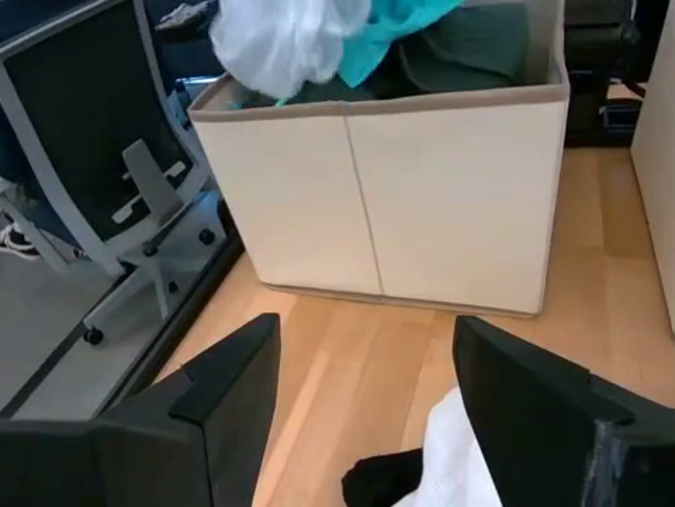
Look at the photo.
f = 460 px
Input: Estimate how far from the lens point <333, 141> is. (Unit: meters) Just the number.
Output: 0.343
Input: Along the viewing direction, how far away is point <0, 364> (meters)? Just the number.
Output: 1.753
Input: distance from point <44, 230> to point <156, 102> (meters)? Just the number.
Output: 0.554
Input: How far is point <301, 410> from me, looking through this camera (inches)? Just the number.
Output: 14.9
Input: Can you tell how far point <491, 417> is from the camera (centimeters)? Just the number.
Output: 8.6
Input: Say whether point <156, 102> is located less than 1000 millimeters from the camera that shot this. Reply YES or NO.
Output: NO
